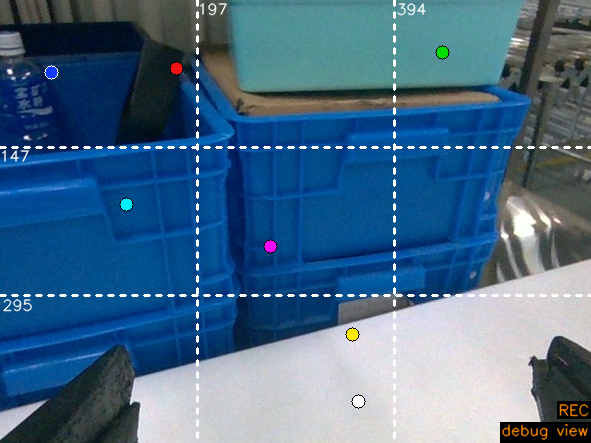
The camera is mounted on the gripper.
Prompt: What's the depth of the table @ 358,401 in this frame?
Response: 41.2 cm.

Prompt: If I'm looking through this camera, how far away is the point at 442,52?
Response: 53.8 cm.

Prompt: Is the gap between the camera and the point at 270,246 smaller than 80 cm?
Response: Yes.

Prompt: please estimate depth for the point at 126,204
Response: 38.0 cm.

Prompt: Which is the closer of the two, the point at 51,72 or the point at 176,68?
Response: The point at 176,68.

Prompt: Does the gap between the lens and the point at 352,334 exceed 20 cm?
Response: Yes.

